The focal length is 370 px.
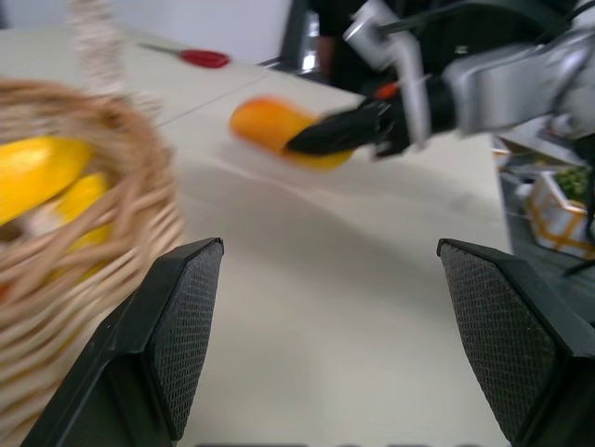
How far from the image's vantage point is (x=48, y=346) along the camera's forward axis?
4.10 inches

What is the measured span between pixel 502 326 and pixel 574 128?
0.24m

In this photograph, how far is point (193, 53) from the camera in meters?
0.65

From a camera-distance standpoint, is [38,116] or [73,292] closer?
[73,292]

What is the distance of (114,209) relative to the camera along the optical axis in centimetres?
11.4

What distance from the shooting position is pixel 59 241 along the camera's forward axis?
0.10 meters

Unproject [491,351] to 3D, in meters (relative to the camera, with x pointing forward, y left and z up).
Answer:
(0.077, -0.041, -0.027)

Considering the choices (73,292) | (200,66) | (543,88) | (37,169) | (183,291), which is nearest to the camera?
(183,291)

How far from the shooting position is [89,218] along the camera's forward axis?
0.347 ft

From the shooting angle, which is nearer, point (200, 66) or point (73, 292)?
point (73, 292)

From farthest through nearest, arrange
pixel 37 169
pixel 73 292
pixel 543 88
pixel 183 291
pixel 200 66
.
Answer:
pixel 200 66
pixel 543 88
pixel 37 169
pixel 73 292
pixel 183 291

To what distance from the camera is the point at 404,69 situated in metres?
0.24

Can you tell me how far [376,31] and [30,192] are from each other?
227 mm

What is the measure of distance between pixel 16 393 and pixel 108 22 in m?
0.16

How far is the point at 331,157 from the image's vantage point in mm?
286

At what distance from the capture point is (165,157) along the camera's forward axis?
0.495ft

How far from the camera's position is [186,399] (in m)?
0.07

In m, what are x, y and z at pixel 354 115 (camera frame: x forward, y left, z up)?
(0.257, -0.040, 0.076)

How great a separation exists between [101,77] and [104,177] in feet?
0.16

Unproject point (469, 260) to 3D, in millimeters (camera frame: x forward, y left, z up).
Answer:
(87, -41, -8)

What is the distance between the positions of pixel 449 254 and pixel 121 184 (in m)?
0.10

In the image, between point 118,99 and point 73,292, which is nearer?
point 73,292
